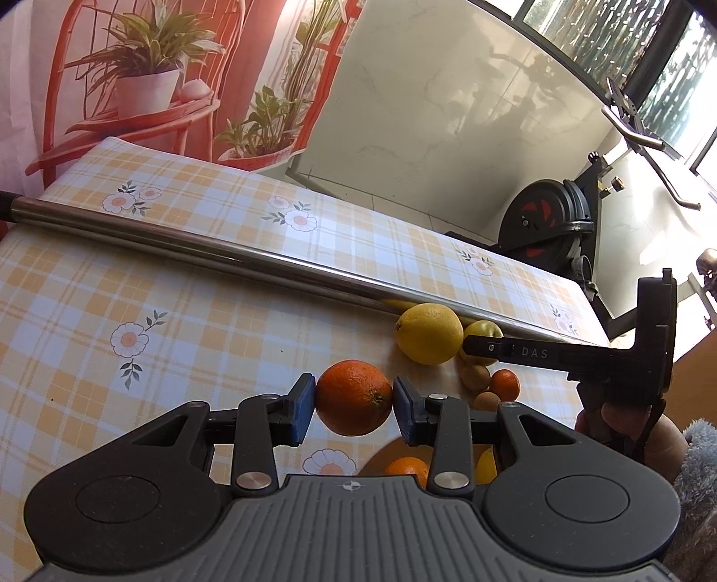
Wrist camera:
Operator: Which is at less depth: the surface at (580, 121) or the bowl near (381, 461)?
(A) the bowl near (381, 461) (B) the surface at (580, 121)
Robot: A
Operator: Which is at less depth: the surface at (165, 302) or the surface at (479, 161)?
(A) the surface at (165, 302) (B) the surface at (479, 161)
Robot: A
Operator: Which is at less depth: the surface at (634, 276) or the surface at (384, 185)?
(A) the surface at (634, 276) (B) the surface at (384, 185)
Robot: A
